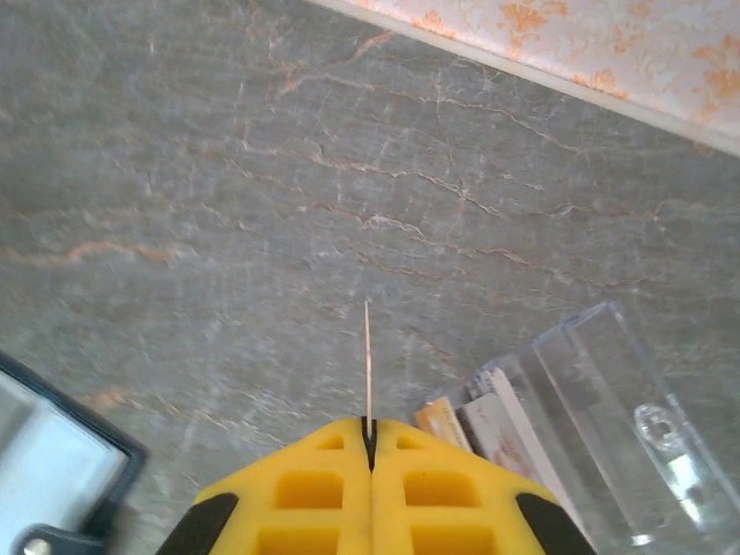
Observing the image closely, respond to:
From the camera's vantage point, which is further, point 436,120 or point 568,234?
point 436,120

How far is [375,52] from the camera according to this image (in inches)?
14.09

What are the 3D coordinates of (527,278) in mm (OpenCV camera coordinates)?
(96, 3, 283)

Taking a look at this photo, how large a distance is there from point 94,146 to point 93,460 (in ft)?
0.785

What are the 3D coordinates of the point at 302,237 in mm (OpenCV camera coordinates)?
(-50, -25, 310)

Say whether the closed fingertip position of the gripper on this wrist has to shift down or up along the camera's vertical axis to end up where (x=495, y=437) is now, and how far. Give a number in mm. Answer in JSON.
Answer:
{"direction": "down", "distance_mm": 37}

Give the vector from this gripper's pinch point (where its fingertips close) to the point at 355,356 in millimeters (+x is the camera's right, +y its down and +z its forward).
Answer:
(-12, 16, 186)

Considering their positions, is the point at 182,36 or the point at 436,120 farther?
the point at 182,36

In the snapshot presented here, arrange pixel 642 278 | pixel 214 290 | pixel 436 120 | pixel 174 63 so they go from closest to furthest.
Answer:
pixel 642 278 → pixel 214 290 → pixel 436 120 → pixel 174 63

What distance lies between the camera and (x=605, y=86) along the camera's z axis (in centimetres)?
32.6

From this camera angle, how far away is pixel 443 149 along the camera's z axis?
0.321m

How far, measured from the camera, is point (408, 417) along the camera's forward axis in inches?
10.37

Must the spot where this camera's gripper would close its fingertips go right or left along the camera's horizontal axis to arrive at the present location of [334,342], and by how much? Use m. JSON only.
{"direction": "left", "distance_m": 0.025}

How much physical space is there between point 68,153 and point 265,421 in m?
0.273

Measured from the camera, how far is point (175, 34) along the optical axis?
39.1 centimetres

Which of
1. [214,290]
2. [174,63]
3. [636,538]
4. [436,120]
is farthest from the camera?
[174,63]

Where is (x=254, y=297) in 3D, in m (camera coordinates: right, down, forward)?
(-0.079, 0.016, 0.300)

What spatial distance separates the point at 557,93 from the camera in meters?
0.326

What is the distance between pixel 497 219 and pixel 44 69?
16.11 inches

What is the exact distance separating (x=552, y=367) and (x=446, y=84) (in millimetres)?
235

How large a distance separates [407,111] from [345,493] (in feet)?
1.026

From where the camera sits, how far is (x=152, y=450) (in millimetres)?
274

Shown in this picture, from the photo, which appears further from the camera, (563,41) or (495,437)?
(563,41)

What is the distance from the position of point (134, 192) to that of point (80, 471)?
0.634 feet

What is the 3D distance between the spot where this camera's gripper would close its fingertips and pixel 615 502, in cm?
13.5

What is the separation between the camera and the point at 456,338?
276 millimetres

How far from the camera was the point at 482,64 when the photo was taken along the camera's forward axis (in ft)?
1.125
